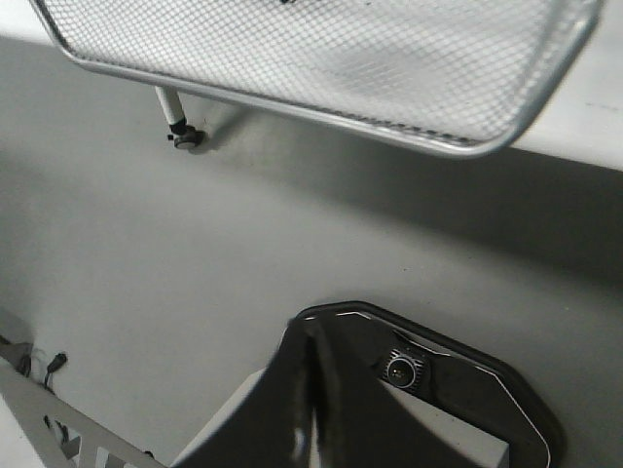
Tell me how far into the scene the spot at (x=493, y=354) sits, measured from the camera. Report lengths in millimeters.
911 mm
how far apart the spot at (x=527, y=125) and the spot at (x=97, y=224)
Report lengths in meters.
1.415 m
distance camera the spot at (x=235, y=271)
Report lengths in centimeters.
118.0 cm
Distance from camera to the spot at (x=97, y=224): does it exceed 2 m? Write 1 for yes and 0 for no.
0
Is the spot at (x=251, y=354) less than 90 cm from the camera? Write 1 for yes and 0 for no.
0
